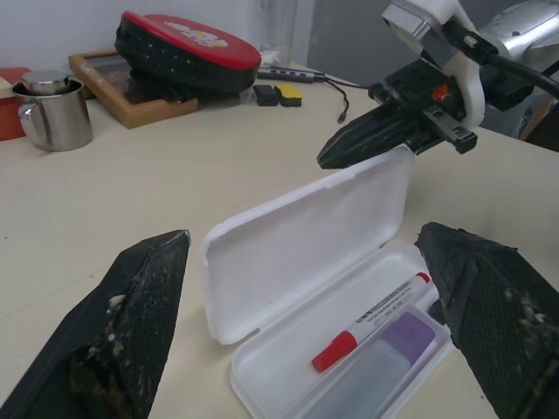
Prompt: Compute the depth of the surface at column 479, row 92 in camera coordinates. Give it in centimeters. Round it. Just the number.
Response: 23

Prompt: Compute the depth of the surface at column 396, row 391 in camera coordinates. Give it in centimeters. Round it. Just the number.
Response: 22

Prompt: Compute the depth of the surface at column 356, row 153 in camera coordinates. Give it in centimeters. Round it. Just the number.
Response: 25

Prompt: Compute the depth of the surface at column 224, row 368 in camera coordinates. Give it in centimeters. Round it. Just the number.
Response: 22

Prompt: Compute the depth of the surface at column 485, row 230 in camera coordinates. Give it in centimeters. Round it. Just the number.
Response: 37

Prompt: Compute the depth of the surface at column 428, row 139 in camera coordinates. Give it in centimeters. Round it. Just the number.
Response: 25

